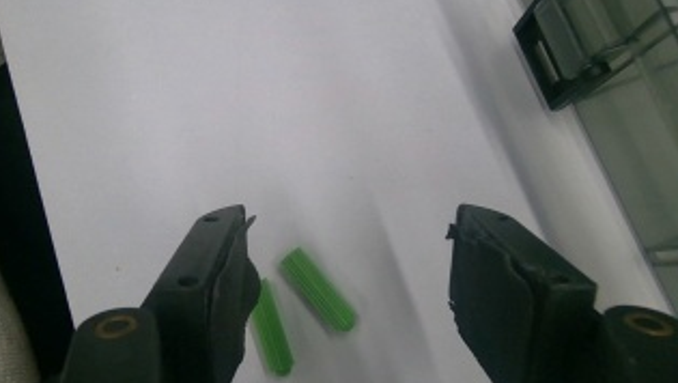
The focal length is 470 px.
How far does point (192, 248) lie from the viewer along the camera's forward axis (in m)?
0.08

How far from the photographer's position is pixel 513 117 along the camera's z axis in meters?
0.14

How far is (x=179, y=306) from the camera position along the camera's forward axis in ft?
0.22

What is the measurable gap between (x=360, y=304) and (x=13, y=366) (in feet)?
0.40

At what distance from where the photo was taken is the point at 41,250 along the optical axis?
196mm

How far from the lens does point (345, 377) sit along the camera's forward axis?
12.3cm

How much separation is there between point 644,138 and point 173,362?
0.450 ft

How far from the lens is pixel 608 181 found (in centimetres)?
13.6

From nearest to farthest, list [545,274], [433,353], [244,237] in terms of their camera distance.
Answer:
[545,274], [244,237], [433,353]

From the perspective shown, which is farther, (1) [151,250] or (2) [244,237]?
(1) [151,250]

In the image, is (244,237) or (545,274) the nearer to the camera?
(545,274)

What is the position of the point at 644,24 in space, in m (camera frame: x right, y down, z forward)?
(0.064, -0.035, 0.103)

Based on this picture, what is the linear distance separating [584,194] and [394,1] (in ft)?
0.26

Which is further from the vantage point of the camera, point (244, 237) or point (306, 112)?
point (306, 112)

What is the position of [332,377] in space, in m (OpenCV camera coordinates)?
(-0.002, 0.050, 0.123)

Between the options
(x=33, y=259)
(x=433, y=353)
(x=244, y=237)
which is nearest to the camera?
(x=244, y=237)

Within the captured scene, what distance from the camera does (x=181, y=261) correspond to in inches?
2.95

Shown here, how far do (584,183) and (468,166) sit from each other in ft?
0.11

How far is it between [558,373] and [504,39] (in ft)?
0.34

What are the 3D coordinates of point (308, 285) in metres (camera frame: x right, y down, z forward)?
(-0.008, 0.025, 0.124)

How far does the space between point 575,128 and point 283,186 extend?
0.09 metres

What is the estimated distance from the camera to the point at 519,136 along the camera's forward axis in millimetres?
138

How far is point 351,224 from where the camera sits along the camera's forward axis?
0.430ft
